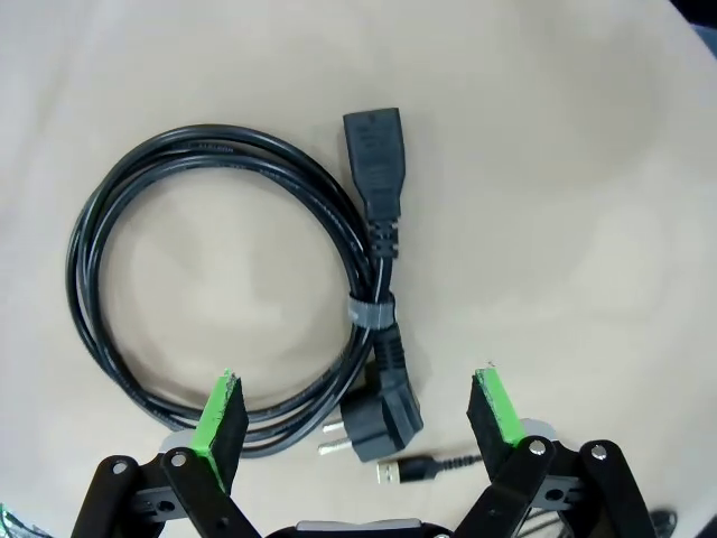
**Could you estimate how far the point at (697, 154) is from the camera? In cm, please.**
17.7

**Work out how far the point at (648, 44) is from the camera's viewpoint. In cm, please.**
15.6

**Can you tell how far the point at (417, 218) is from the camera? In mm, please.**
180

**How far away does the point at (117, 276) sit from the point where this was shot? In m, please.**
0.178

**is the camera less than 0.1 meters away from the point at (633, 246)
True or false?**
false

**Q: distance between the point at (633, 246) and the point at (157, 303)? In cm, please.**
25.5

